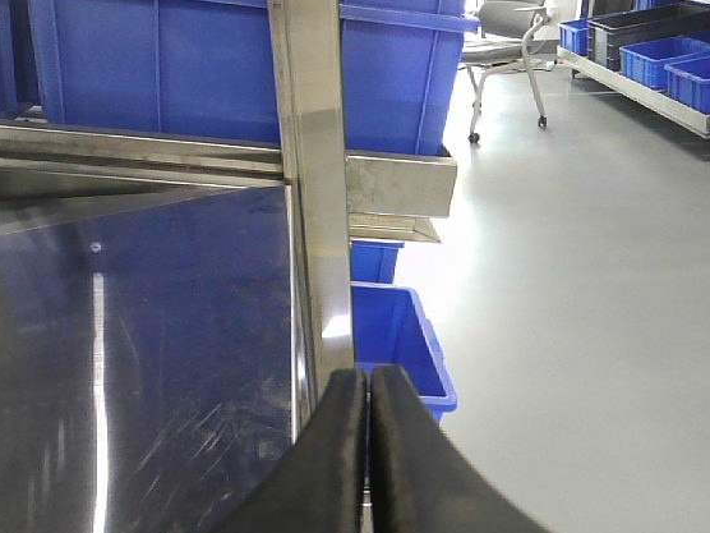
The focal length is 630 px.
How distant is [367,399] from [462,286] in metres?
1.902

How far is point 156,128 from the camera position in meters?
0.703

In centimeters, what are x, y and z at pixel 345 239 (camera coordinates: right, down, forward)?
(-1.1, -2.9, 67.5)

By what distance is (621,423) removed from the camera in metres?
1.418

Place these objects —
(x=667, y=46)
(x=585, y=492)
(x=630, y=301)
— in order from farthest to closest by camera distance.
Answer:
(x=667, y=46), (x=630, y=301), (x=585, y=492)

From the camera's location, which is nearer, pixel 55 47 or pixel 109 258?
pixel 109 258

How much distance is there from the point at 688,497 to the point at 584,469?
0.195m

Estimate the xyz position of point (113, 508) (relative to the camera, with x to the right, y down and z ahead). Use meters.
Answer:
(-0.111, 0.110, 0.294)

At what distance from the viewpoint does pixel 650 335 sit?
171.6cm

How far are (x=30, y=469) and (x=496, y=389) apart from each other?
1.336 meters

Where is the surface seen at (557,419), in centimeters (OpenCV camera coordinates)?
(45.6, 34.7, 143.6)

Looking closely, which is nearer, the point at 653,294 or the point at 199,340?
the point at 199,340

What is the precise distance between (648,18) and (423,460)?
425.4 centimetres

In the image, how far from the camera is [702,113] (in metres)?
2.844

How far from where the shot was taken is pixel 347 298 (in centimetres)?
70.7

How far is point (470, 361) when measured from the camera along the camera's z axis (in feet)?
5.378

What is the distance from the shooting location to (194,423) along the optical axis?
34.1cm

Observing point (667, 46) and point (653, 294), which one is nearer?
point (653, 294)

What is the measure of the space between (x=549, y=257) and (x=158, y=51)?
171.8 centimetres

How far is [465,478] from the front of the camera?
0.080 metres

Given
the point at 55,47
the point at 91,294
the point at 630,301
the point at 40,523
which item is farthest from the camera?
the point at 630,301

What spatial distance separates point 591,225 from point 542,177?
53.1 centimetres

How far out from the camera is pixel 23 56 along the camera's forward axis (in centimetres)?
70.3
